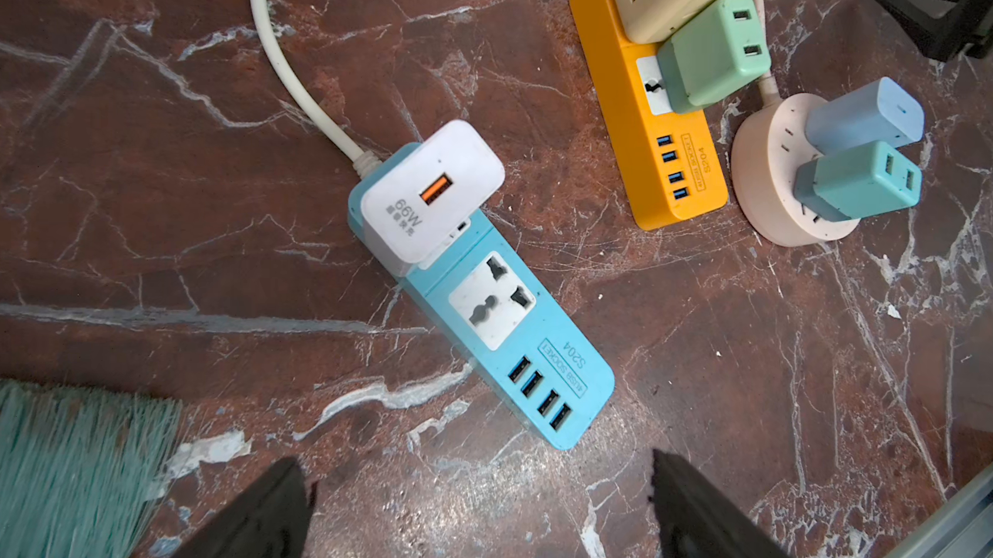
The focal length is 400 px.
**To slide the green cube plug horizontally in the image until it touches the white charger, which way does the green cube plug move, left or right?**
left

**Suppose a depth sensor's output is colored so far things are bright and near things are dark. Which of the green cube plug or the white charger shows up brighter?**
the green cube plug

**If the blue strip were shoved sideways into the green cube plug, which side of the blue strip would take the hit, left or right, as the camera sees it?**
right

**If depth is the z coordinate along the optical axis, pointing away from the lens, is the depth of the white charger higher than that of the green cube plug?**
no

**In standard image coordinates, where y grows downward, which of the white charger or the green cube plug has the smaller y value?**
the green cube plug

